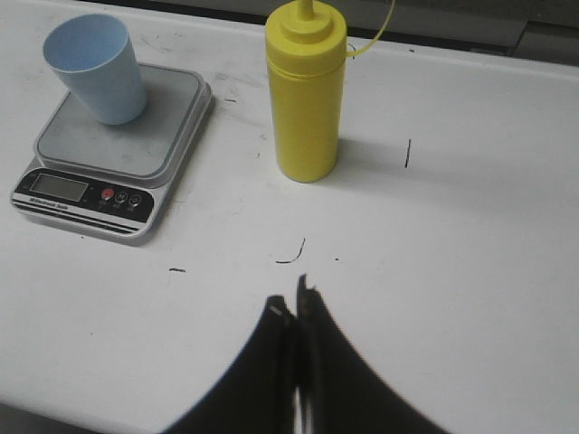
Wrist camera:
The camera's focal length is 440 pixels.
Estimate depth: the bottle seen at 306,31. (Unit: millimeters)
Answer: 302
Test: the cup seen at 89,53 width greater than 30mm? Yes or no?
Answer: yes
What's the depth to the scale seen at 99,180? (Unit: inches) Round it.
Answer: 17
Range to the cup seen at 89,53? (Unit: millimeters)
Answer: 417
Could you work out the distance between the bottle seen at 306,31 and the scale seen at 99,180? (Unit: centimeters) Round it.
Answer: 26
